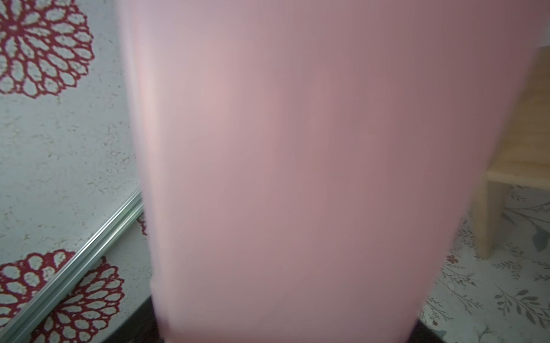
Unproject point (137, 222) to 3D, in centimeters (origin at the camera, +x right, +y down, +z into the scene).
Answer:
(-28.0, 9.6, 40.1)

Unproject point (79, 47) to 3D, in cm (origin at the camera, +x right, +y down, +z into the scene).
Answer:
(-30.6, -18.1, 30.0)

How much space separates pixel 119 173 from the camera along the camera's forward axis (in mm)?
364

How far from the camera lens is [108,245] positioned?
1.180 feet

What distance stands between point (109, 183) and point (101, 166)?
0.107ft

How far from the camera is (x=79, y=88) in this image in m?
0.31

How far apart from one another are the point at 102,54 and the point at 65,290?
1.247ft

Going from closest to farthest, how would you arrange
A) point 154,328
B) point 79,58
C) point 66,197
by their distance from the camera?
point 154,328 → point 79,58 → point 66,197

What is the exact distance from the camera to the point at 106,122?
33.7cm

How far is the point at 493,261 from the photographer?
0.33 meters

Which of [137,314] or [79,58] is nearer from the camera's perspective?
[137,314]

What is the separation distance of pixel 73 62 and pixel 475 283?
2.331 feet

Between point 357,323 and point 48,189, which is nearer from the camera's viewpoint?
point 357,323

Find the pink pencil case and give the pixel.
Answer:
(297, 162)

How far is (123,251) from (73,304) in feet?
0.37

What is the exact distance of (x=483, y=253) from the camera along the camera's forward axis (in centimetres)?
32.5

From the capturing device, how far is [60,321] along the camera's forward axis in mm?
366

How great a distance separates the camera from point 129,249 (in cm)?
40.3
